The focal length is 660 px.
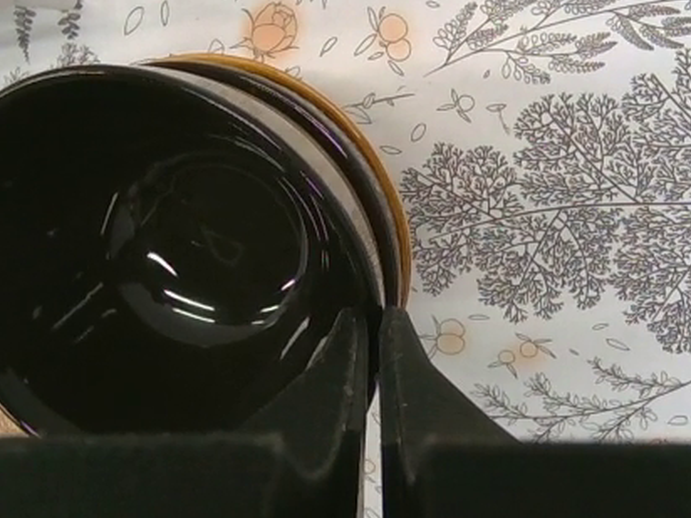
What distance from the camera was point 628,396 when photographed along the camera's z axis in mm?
248

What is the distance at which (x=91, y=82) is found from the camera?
0.14m

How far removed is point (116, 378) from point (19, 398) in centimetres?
2.5

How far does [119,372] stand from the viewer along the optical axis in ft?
0.63

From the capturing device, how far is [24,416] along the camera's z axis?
0.17 m

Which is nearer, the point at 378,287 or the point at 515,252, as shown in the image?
the point at 378,287

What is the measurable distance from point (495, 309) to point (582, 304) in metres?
0.03

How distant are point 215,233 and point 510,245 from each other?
0.11 meters

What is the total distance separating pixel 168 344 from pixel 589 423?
0.16 metres

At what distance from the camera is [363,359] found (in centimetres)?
11.2

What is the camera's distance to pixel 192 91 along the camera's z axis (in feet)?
0.43

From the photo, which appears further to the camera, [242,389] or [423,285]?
[423,285]

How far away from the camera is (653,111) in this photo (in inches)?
8.49

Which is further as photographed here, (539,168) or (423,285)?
(423,285)

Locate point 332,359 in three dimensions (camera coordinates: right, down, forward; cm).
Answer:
(-0.2, 1.6, 10.9)

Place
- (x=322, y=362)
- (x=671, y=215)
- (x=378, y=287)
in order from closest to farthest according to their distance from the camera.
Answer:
1. (x=322, y=362)
2. (x=378, y=287)
3. (x=671, y=215)

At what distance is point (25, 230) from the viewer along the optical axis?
173 millimetres

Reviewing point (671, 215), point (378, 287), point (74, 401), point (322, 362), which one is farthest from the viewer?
point (671, 215)

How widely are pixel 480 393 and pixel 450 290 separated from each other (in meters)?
0.04

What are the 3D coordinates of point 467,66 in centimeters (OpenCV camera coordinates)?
(4.3, -6.7, 22.6)

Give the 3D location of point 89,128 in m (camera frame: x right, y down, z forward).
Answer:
(-0.061, -0.032, 0.161)

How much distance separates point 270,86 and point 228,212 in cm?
4.7

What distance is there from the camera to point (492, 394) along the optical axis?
262 mm
